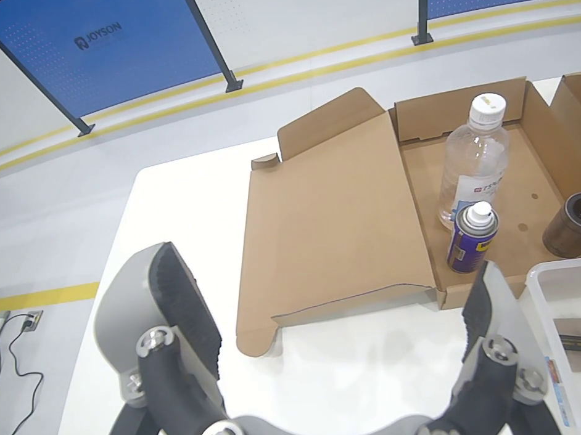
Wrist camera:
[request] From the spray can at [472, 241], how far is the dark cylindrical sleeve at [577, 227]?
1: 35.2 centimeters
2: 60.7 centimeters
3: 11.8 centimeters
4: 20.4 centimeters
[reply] 3
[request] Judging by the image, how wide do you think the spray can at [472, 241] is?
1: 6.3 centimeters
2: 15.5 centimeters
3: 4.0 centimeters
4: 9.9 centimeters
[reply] 3
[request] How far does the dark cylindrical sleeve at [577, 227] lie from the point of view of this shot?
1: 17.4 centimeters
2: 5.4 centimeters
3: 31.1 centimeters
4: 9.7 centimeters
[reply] 3
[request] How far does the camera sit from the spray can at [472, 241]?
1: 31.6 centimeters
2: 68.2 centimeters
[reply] 1
